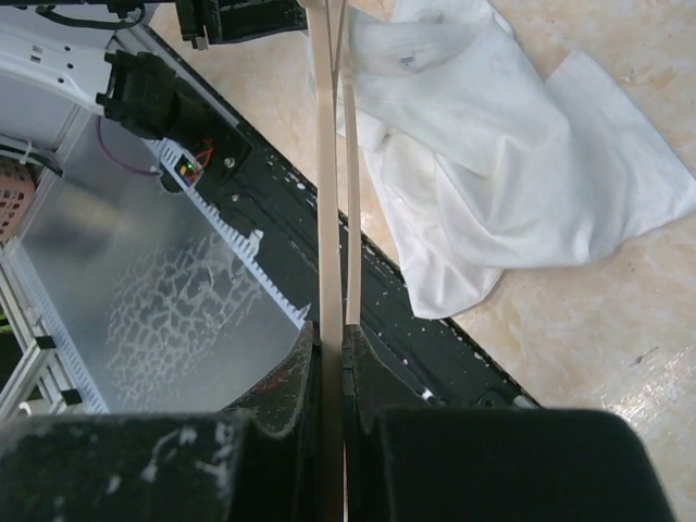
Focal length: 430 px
Question: The spot at pixel x=126, y=15 closer than the spot at pixel x=13, y=236? Return JSON.
Answer: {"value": true}

Question: is the spot at pixel x=323, y=140 further away than 200 millimeters from cam
Return JSON.
Answer: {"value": false}

Question: So how far away from us is the spot at pixel x=473, y=371 in this picture, in mm? Return JSON.
Answer: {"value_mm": 414}

Question: How far does the camera sit from the spot at pixel x=302, y=200, in mm? Return JSON.
Answer: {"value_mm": 523}

Question: The spot at pixel x=399, y=71 is how far from the camera, in mm? Return JSON.
Answer: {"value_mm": 357}

Question: How far from the camera would you say the spot at pixel x=404, y=191 is, in mm? Return JSON.
Answer: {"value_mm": 462}

Question: How much is the distance from the spot at pixel x=323, y=140 to the spot at pixel x=399, y=71, in mm? Return JSON.
Answer: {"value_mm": 247}

